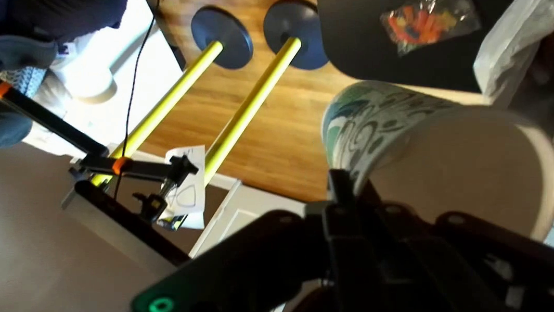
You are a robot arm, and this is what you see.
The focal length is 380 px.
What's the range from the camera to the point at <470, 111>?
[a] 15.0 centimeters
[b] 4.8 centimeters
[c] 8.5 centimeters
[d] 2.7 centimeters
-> [a] 15.0 centimeters
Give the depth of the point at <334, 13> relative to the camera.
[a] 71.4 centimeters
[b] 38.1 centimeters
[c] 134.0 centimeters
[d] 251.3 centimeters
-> [a] 71.4 centimeters
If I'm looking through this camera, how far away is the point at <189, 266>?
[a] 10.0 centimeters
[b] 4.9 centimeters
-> [a] 10.0 centimeters
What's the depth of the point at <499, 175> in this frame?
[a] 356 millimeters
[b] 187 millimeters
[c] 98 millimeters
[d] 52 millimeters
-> [b] 187 millimeters
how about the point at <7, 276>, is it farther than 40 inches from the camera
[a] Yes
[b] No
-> [a] Yes
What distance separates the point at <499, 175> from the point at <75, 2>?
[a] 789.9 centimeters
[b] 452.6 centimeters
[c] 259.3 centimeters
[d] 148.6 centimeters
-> [d] 148.6 centimeters
